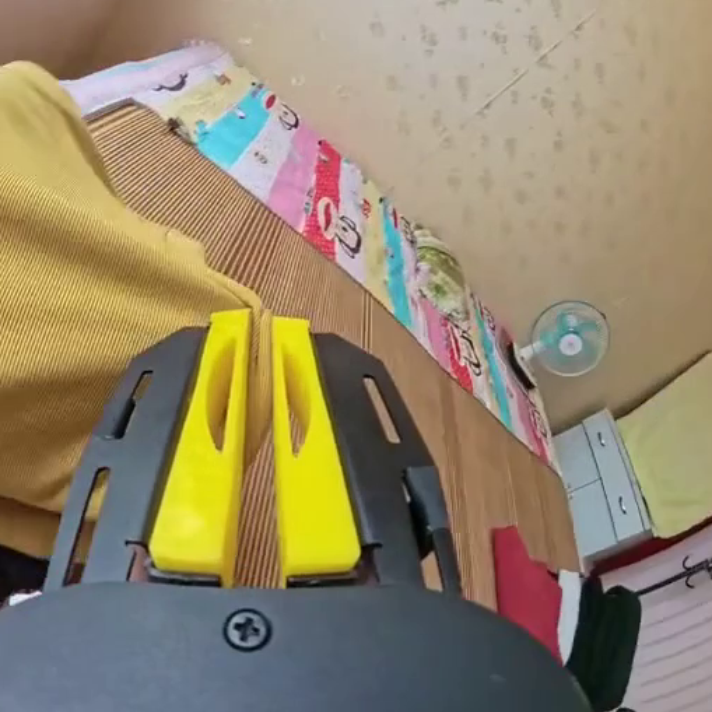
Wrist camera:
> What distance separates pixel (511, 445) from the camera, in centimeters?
About 155.1 centimeters
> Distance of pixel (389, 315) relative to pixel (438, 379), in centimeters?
About 26.9 centimeters
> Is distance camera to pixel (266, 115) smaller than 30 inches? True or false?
False
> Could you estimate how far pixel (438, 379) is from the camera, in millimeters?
About 1305 millimeters
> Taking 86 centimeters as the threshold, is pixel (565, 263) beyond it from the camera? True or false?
True
